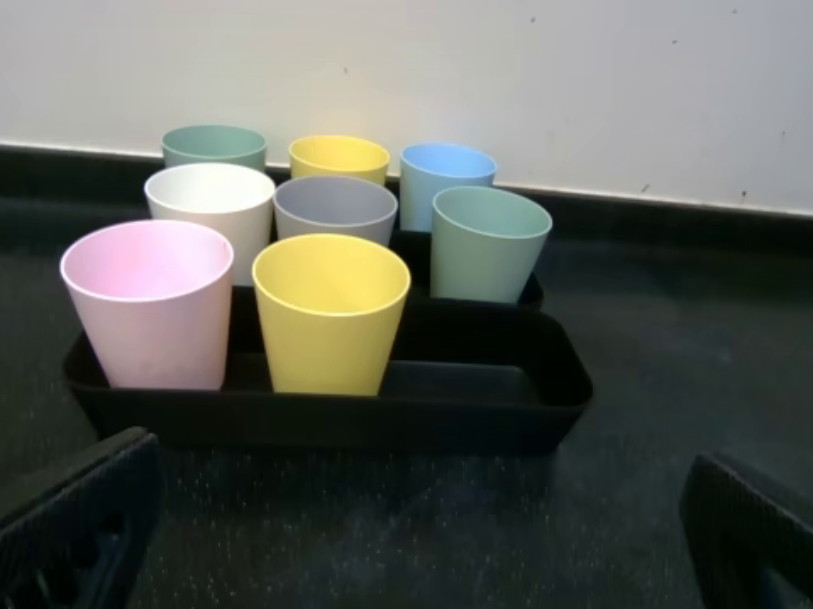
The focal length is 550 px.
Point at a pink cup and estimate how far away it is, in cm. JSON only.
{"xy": [148, 269], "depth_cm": 28.1}
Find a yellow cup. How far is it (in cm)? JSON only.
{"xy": [332, 279], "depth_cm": 29.1}
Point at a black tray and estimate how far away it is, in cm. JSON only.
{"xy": [486, 381], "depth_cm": 34.2}
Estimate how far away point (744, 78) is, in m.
0.452
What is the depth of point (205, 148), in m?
0.404
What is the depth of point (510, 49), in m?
0.426
